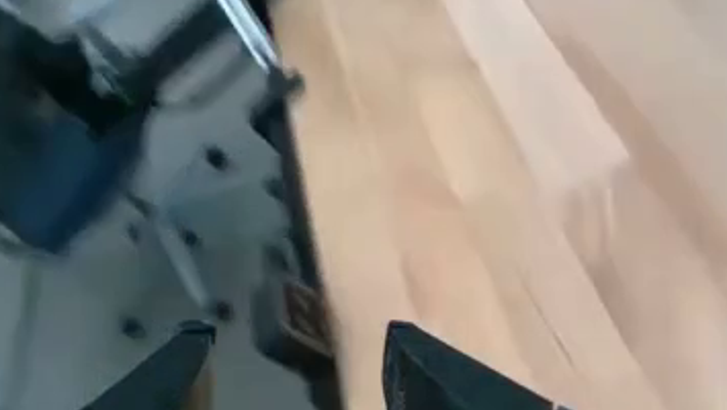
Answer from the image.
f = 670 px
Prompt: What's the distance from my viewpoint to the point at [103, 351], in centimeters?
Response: I'd say 198.7 cm.

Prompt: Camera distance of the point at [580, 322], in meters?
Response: It's roughly 0.341 m from the lens.

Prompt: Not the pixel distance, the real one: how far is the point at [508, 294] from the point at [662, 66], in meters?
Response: Approximately 0.150 m.

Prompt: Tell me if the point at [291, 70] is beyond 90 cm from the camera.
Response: No.

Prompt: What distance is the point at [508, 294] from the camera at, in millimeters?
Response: I'd estimate 370 mm.

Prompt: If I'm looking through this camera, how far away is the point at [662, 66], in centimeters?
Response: Maybe 39.6 cm.

